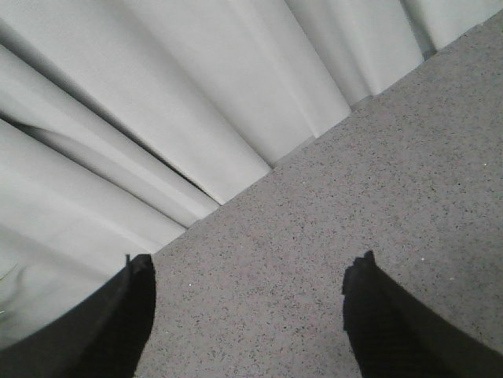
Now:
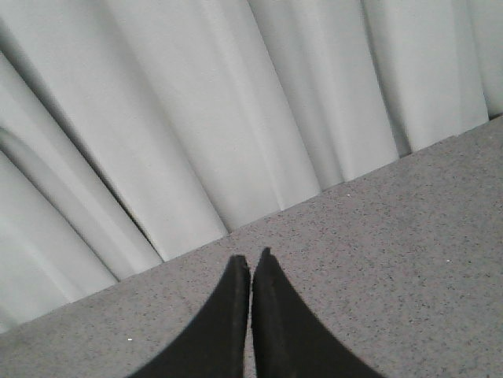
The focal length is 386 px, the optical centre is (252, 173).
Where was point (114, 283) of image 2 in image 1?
[184, 231]
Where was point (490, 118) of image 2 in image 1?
out of view
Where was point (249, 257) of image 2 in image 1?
[297, 190]
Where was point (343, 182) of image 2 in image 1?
[371, 96]
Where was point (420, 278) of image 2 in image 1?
[459, 185]
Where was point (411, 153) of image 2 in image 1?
[436, 52]
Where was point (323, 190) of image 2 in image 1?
[353, 110]
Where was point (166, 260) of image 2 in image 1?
[222, 203]
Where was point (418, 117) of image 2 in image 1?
[441, 15]
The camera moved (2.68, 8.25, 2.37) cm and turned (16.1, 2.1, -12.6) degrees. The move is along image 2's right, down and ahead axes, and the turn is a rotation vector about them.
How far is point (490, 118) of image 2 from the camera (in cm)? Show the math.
Same point in image 1: out of view, so can't triangulate
Estimated depth ≈ 62.5 cm
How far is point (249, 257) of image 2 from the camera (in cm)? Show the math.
Same point in image 1: (297, 190)
Lens distortion: small
With the camera's turn undone = (297, 190) rotated by (-16.1, -2.1, 12.6) degrees = (267, 311)
Disparity in y = 311 - 257 = 54 px
Pixels from centre = 311 - 173 = 138 px
Depth = (focal length * move down - pixels from centre * move ahead) / disparity = (386 * 8.25 - 138 * 2.37) / 54 = (3184.5 - 327.06) / 54 = 2857.44 / 54 = 52.9 cm
